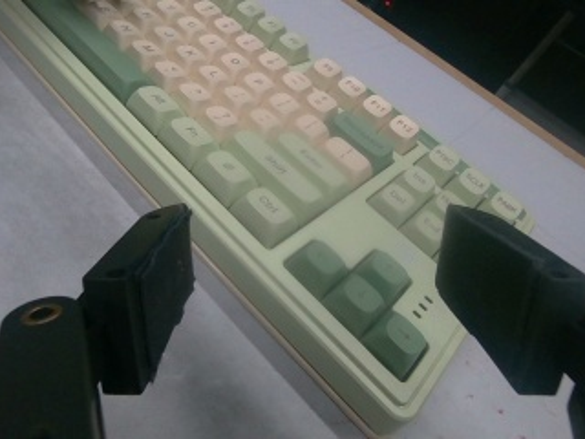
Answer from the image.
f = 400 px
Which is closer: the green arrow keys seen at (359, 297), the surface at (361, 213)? the green arrow keys seen at (359, 297)
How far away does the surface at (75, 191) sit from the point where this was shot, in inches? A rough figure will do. 6in
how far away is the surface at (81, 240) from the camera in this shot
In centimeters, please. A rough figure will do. 15cm
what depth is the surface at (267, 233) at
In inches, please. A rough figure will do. 6in
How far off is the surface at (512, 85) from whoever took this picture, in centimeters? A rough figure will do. 146cm
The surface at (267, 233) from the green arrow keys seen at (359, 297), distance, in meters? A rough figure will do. 0.04m
